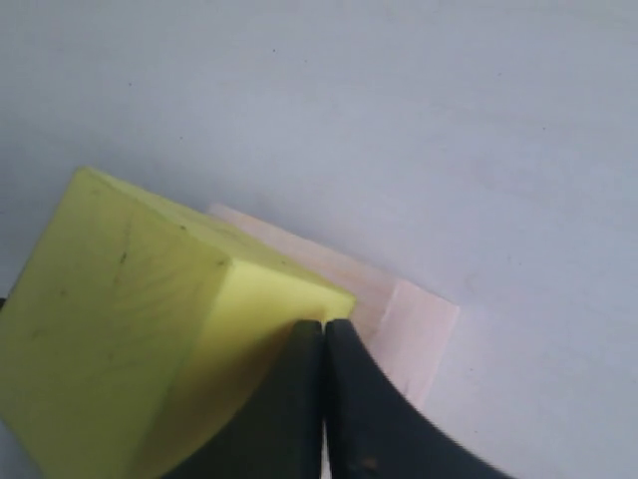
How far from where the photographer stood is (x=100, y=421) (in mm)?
101

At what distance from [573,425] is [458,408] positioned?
4.1cm

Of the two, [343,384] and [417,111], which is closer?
[343,384]

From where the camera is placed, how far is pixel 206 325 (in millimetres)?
96

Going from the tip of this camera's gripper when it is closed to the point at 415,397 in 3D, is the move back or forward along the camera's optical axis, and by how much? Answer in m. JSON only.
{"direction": "forward", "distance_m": 0.074}

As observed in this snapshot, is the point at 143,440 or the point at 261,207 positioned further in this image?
the point at 261,207

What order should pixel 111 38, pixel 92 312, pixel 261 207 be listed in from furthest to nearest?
1. pixel 111 38
2. pixel 261 207
3. pixel 92 312

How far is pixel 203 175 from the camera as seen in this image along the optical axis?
301mm

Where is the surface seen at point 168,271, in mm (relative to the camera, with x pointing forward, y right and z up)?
(103, -31, -11)

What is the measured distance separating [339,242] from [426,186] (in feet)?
0.165

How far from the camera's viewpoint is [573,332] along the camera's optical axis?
7.37 inches

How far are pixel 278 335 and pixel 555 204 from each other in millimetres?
141

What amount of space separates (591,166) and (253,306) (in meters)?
0.160

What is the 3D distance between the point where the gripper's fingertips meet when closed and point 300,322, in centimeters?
1.2

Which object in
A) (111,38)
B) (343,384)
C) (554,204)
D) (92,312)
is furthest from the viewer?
(111,38)

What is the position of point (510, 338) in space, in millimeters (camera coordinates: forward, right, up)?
(197, 77, -47)

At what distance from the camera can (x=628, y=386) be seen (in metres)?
0.175

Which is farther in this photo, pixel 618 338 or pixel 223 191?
pixel 223 191

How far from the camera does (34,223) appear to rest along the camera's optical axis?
1.228ft

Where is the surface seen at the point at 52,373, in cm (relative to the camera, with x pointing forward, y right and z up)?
(11.1, -5.9, -3.4)

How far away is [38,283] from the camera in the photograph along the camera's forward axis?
0.401 feet

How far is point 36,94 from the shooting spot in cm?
42.0

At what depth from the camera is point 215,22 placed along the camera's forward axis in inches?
13.03

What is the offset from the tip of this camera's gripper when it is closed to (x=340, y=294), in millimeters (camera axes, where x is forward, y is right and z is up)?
(13, 5, 14)

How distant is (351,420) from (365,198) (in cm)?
17.4

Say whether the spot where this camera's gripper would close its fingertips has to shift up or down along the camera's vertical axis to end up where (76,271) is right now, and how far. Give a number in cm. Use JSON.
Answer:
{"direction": "up", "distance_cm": 2.2}

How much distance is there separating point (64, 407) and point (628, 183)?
7.92 inches
